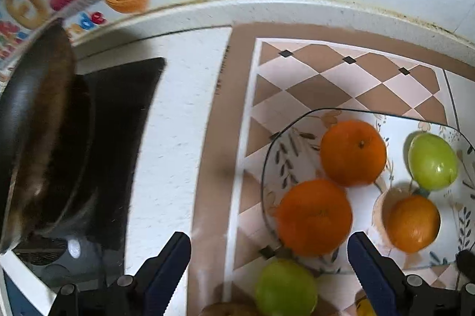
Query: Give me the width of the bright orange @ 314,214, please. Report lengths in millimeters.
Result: 59 millimeters
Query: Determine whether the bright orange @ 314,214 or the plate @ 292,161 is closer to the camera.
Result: The bright orange
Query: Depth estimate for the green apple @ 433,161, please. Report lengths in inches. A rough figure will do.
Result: 7 inches
